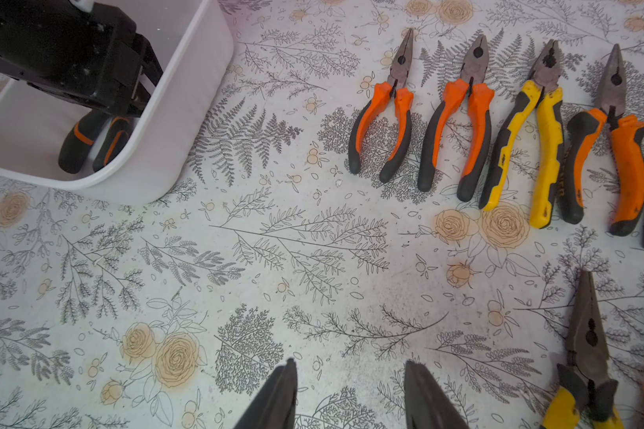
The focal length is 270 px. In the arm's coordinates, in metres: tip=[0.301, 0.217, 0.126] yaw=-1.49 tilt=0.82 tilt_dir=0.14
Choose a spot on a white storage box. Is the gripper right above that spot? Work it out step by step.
White storage box: at (35, 109)
Where the gripper would land: (357, 359)
Offset right in the picture ≈ -0.309 m
Offset up in the picture ≈ 0.206 m
Picture right, in the arm's axes = (cos(yaw), sin(yaw)) = (cos(-1.49), sin(-1.49)) = (0.081, -0.997)
Picture up, in the arm's axes = (-sin(yaw), cos(yaw)) = (0.997, 0.081)
Move = offset right × picture right + offset up × picture up = -0.309 × (0.081, -0.997) + 0.206 × (0.997, 0.081) = (0.180, 0.325) m
New position = tip + move = (0.301, 0.217) + (0.180, 0.325) = (0.481, 0.542) m
Distance to move = √(0.180² + 0.325²) = 0.372 m
Lined up (within 0.02 m)? 0.372 ≥ 0.02, so no
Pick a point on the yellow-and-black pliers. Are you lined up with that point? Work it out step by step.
Yellow-and-black pliers: at (540, 94)
Where the gripper would land: (357, 359)
Offset right in the picture ≈ 0.163 m
Offset up in the picture ≈ 0.204 m
Picture right, in the arm's axes = (cos(yaw), sin(yaw)) = (cos(-1.49), sin(-1.49)) = (0.081, -0.997)
Picture up, in the arm's axes = (-sin(yaw), cos(yaw)) = (0.997, 0.081)
Move = offset right × picture right + offset up × picture up = 0.163 × (0.081, -0.997) + 0.204 × (0.997, 0.081) = (0.217, -0.146) m
New position = tip + move = (0.301, 0.217) + (0.217, -0.146) = (0.518, 0.071) m
Distance to move = √(0.217² + (-0.146)²) = 0.262 m
Lined up (within 0.02 m)? 0.262 ≥ 0.02, so no
